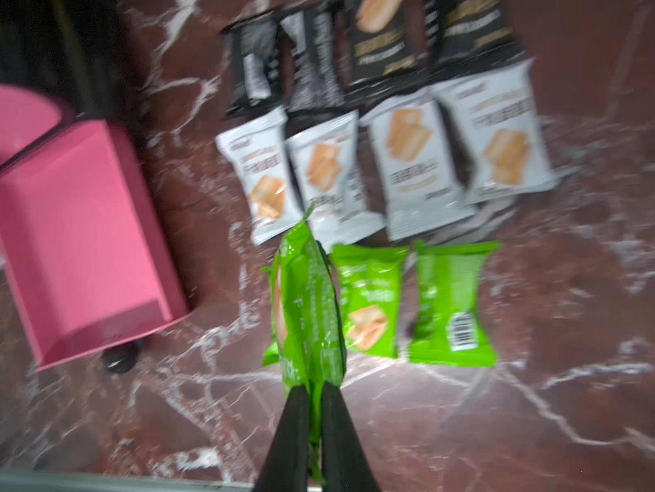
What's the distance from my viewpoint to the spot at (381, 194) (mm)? ~209 millimeters.
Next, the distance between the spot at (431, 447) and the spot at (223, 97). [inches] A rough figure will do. ~12 inches.
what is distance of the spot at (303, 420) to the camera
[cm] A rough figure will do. ~8 centimeters.
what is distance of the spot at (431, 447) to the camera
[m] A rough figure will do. ~0.21 meters.
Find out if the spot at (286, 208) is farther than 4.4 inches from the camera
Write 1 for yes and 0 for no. 1
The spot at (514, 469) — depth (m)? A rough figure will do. ~0.20 meters.
